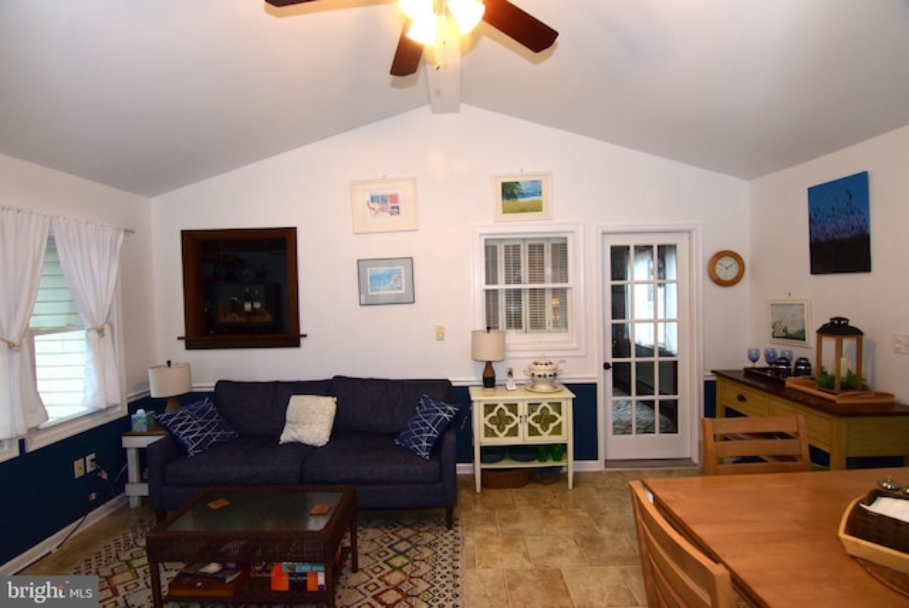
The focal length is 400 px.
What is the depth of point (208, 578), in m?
1.893
